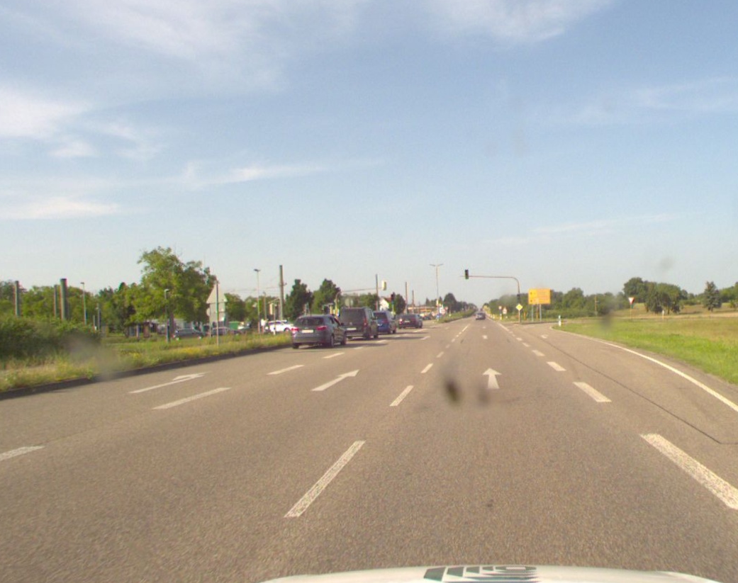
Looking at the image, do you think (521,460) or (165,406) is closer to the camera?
(521,460)

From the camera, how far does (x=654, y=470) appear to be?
236 inches

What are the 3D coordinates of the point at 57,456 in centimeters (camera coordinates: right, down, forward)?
(-324, 176, 796)

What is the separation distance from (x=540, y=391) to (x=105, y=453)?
7330 millimetres

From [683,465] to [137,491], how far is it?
16.0 ft

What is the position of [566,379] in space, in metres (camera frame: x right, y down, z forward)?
(4.29, 1.84, 14.05)

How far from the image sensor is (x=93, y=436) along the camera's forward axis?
9181mm

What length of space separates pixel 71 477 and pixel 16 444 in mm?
2399

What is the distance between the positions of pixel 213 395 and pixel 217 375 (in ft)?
15.3

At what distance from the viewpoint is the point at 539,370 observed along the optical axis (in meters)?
16.7

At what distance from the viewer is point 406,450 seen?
295 inches

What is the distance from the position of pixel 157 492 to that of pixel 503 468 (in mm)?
3032

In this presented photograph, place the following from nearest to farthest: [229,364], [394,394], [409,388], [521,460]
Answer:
[521,460]
[394,394]
[409,388]
[229,364]

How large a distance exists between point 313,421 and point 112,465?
9.71 feet

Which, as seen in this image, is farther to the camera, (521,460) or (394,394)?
(394,394)

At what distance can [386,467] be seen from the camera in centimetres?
658

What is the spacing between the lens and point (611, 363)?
1824 centimetres

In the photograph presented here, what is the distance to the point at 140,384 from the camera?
630 inches

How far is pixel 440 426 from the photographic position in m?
9.03

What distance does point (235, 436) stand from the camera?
885 cm

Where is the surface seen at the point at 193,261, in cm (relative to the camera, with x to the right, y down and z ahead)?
(-1563, -269, 6811)

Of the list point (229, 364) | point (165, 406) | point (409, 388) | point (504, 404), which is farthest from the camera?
point (229, 364)
